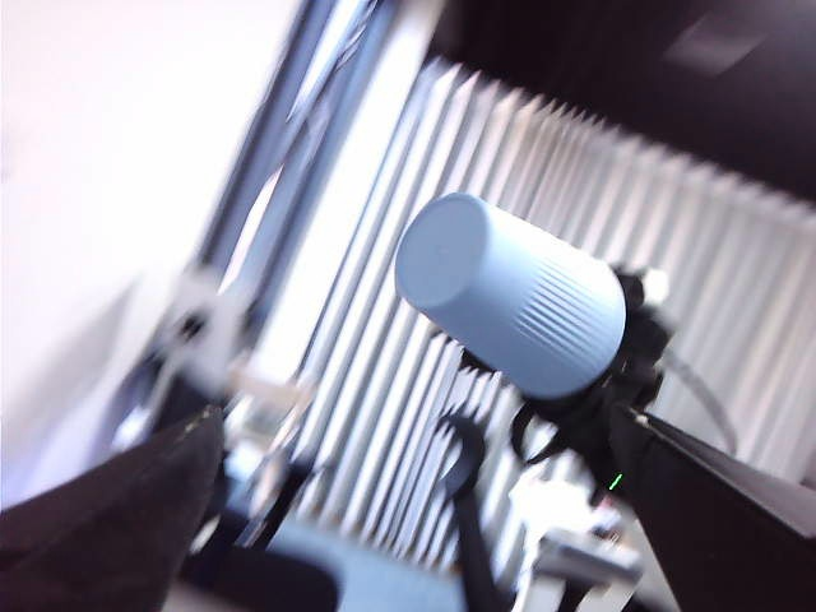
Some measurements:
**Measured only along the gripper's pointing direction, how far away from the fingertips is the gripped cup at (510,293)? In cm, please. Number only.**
27.8

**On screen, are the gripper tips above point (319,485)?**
yes

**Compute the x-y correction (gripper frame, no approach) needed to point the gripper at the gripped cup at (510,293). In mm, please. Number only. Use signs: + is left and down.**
-67, 65

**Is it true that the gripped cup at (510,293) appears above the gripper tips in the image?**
yes

